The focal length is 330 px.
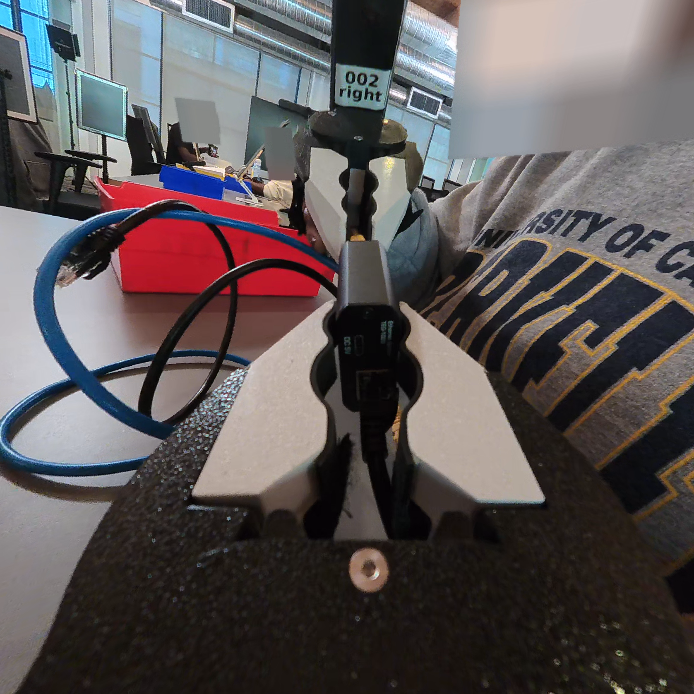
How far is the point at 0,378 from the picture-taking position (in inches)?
9.16

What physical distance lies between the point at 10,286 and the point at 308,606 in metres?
0.459

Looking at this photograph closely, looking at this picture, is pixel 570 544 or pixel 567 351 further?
pixel 567 351

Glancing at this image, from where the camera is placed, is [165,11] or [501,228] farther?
[165,11]

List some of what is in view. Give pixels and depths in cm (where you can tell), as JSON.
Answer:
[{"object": "small black switch", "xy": [365, 280], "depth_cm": 11.2}, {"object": "grey table", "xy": [10, 327], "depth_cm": 28.8}, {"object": "black cord", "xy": [374, 426]}, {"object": "red bin", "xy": [208, 254], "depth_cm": 42.4}, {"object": "grey sweatshirt", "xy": [612, 327], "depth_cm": 17.5}]

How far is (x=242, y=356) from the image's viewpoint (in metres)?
0.330

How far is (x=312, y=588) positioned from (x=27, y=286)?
1.502ft

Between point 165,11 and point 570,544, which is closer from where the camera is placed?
point 570,544

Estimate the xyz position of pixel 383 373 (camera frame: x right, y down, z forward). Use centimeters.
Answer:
(1.3, 0.9, 11.4)

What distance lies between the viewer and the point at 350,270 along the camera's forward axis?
11.8 cm

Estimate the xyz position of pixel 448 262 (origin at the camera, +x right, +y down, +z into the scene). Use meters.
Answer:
(0.128, -0.105, 0.402)

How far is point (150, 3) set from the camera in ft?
15.712

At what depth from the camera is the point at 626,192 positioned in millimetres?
206

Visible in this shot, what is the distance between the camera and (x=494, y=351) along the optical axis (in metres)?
0.239

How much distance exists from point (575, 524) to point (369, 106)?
29.2 centimetres

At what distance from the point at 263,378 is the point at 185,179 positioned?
6.156 ft

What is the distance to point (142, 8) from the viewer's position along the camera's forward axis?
4.841 m

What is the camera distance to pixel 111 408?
12.4 cm
